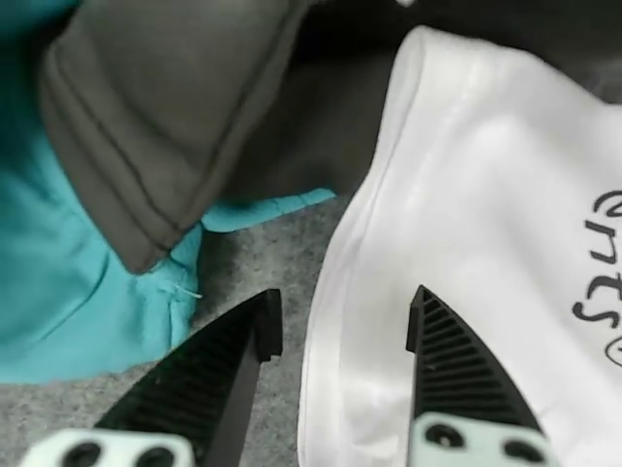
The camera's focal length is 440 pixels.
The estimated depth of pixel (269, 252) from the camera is 133 mm.
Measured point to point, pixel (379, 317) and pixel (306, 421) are 42 mm apart.
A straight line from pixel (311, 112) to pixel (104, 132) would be 43 mm long.
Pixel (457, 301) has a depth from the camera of 133 mm.
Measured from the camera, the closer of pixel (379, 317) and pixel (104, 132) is pixel (104, 132).
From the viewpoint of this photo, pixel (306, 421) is 142 mm away.
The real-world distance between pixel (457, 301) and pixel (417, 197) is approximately 36 mm.
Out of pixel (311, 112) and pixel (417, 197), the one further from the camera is pixel (417, 197).
